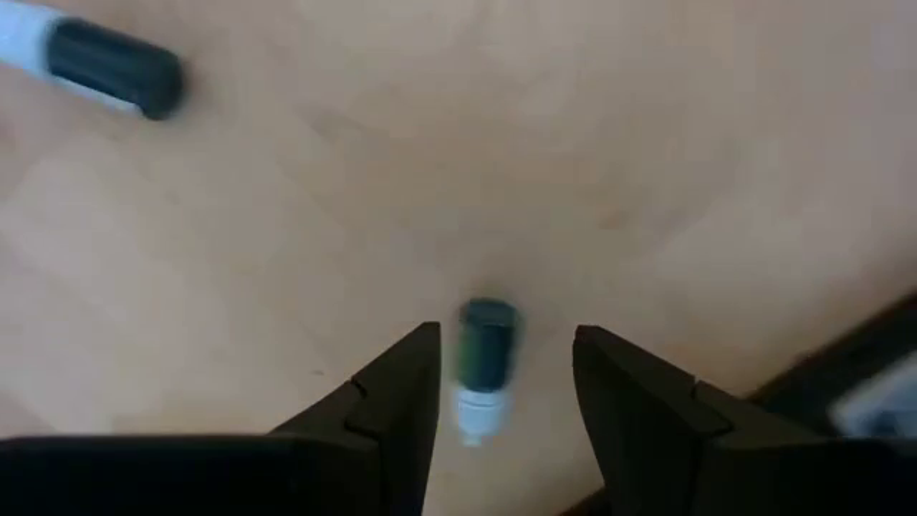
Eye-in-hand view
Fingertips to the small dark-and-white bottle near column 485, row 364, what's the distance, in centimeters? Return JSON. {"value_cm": 4.3}
